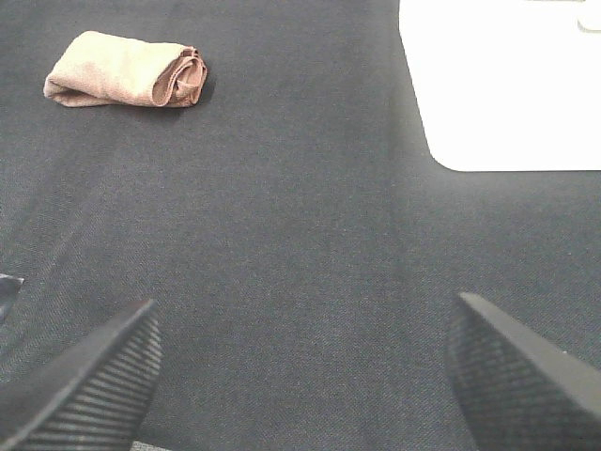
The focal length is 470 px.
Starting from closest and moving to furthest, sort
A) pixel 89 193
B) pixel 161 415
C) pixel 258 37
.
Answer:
pixel 161 415
pixel 89 193
pixel 258 37

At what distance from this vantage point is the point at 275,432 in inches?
12.77

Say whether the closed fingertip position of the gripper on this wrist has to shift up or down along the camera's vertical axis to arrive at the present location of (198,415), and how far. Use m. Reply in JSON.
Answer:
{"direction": "down", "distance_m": 0.114}

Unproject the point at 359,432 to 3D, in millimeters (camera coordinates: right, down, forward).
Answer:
(40, 152, 323)

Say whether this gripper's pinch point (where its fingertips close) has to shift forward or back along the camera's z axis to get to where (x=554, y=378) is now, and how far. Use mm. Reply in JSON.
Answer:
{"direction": "back", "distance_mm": 42}

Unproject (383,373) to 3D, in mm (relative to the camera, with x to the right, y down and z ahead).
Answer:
(61, 120, 347)

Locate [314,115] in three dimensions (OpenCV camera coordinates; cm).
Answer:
(1.5, -10.7, 53.3)

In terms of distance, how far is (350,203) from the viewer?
0.447 meters

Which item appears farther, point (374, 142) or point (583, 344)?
point (374, 142)

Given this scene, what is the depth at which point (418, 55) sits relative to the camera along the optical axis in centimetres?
56.8

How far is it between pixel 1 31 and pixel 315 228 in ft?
1.847

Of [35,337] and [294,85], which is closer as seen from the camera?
[35,337]

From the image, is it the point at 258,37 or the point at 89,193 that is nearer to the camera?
the point at 89,193

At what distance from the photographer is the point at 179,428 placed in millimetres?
328

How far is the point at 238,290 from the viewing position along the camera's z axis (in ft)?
1.291

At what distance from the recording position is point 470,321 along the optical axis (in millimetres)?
106

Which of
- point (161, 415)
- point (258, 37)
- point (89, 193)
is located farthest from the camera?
point (258, 37)

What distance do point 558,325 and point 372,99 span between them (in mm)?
307

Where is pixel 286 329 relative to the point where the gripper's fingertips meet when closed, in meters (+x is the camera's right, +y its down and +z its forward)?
(-0.011, 0.063, 0.250)

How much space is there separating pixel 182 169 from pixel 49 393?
0.425m

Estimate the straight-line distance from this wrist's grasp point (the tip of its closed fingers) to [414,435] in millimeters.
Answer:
246

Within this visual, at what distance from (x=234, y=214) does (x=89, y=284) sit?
5.39 inches

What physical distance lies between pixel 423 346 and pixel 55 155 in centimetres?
41.6

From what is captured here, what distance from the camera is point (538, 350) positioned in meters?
0.088

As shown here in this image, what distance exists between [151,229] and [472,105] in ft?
1.179

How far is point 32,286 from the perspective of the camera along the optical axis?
1.323 feet

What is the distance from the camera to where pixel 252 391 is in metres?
0.342
